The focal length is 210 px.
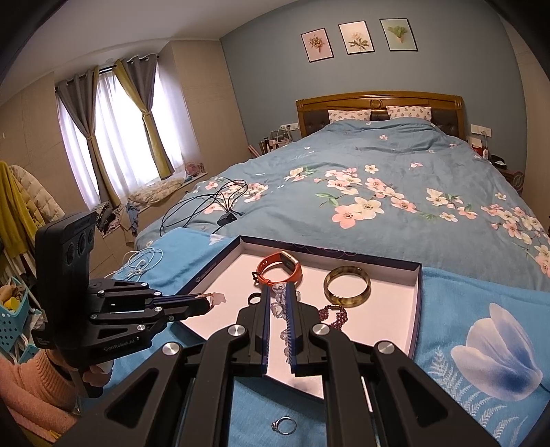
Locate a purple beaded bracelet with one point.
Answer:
(333,316)

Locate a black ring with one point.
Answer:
[254,300]

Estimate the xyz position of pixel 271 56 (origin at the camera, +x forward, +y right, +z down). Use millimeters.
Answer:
(1834, -57, -2176)

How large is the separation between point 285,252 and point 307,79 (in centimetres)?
236.7

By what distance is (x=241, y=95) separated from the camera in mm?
2384

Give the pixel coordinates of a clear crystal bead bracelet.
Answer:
(278, 309)

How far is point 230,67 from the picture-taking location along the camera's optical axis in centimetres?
216.6

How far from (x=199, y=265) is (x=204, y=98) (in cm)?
259.1

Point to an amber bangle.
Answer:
[347, 285]

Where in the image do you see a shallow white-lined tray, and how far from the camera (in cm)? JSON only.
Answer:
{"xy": [416, 296], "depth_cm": 20.0}

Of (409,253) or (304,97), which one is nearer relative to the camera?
(409,253)

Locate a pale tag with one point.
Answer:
[217, 297]

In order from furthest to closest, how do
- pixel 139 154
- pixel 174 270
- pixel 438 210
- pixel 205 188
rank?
pixel 139 154 > pixel 205 188 > pixel 438 210 > pixel 174 270

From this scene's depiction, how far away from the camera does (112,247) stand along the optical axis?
1.592m

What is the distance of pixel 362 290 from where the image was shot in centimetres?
24.8

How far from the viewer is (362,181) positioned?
2.262ft

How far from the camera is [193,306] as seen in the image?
17.6cm

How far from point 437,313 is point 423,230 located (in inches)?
11.51

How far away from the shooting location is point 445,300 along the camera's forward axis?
188mm

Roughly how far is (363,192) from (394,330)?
48.3cm

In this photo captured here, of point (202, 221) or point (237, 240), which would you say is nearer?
point (237, 240)

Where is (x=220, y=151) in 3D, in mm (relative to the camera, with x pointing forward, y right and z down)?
(2510, -724, -1118)

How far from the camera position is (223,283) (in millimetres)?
320
